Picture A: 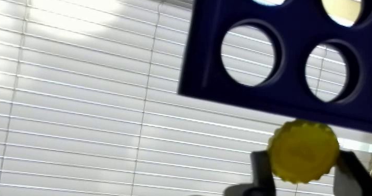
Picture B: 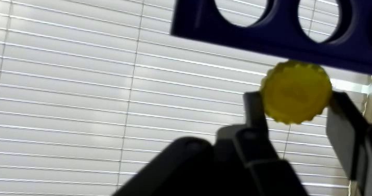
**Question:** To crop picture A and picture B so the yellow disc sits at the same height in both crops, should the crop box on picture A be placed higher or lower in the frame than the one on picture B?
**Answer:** Lower.

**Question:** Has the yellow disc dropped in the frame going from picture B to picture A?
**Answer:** Yes.

